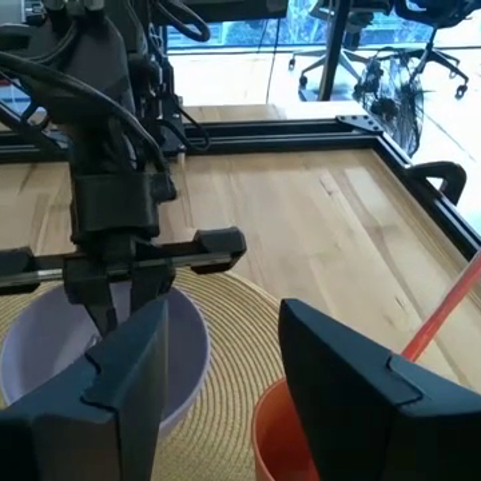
Would the bowl at pixel x=51, y=336 sit on the right once the photo is rotated through 180 degrees?
a) yes b) no
Answer: a)
If the bowl at pixel x=51, y=336 were slid sideways to the farther side edge of the photo, which edge would it reach, left or right?
a) right b) left
Answer: a)
